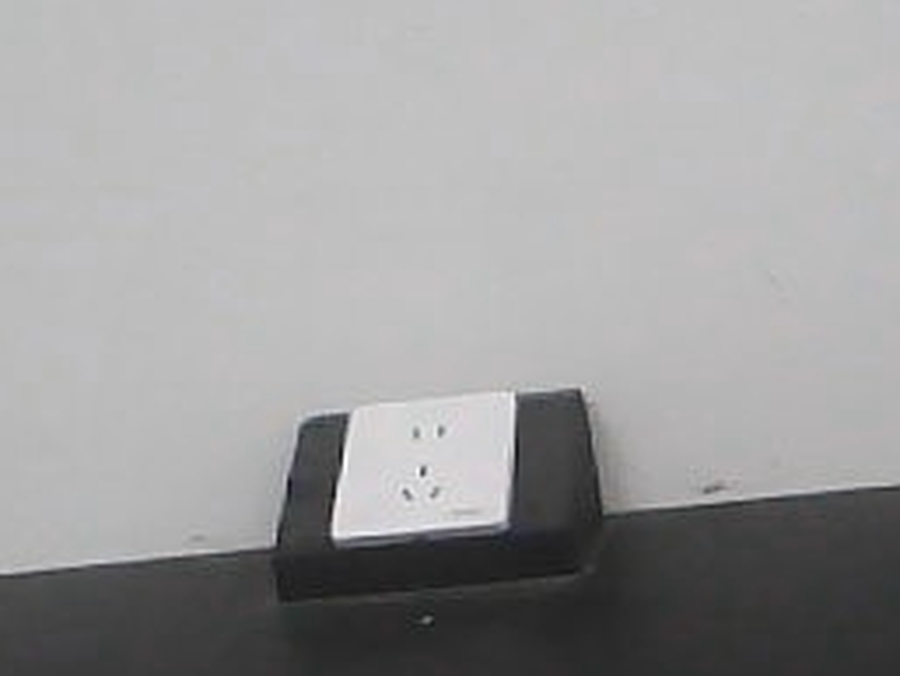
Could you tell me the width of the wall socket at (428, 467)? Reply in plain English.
Around 8.4 cm across.
